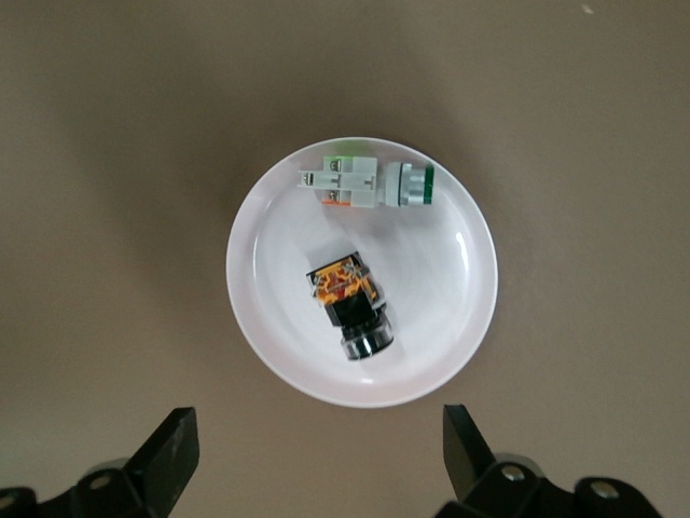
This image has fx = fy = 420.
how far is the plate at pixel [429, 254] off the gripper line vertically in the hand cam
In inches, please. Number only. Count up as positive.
2.0

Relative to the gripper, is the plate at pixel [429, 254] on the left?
No

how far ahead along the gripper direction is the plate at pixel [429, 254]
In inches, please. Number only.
4.8

